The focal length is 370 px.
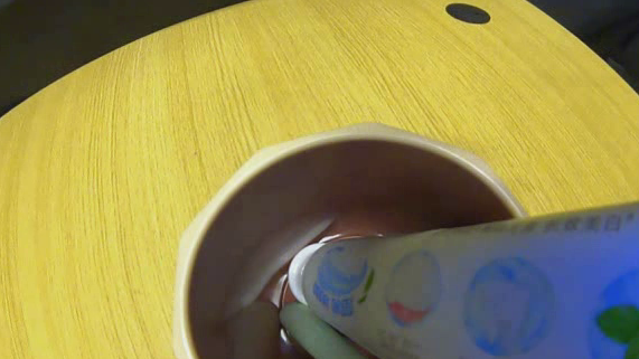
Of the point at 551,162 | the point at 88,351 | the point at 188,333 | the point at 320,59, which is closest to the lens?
the point at 188,333

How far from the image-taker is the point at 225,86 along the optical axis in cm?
31.7

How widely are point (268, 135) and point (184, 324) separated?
8.78 inches

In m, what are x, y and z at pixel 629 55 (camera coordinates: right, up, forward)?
(0.457, 0.259, 0.369)

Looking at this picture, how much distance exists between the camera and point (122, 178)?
0.283 meters

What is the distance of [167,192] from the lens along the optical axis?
271 mm

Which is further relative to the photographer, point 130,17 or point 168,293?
point 130,17

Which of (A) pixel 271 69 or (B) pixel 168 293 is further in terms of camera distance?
(A) pixel 271 69

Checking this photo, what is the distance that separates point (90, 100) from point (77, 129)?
0.127ft

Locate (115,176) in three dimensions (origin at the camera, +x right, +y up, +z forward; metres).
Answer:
(-0.183, 0.012, 0.285)

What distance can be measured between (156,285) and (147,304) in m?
0.017

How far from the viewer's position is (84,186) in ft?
0.938

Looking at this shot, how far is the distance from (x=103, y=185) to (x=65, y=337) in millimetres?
151

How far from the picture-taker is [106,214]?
0.269 meters

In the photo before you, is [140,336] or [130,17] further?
[130,17]

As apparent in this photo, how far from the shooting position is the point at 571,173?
0.256 meters

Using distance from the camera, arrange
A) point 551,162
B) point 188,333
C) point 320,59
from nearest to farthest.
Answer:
point 188,333
point 551,162
point 320,59

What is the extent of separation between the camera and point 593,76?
0.321m

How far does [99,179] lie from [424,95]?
30.3 cm

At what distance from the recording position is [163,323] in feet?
0.683

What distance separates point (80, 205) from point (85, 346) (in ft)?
0.469

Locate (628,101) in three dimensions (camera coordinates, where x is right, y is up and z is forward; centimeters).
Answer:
(36.0, 13.5, 30.5)

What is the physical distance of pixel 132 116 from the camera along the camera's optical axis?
31.3 centimetres
